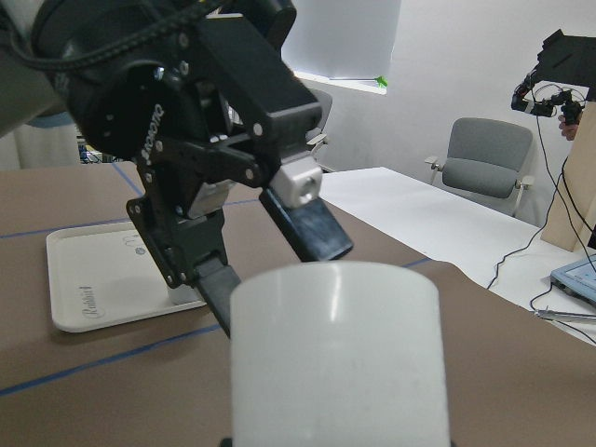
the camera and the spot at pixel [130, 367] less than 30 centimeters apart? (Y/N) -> N
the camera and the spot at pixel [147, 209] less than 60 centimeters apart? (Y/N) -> Y
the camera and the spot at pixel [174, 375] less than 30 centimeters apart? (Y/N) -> N
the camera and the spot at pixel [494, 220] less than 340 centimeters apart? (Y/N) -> Y
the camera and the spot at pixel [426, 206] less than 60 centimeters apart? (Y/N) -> N
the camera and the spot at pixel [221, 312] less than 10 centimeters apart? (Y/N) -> N
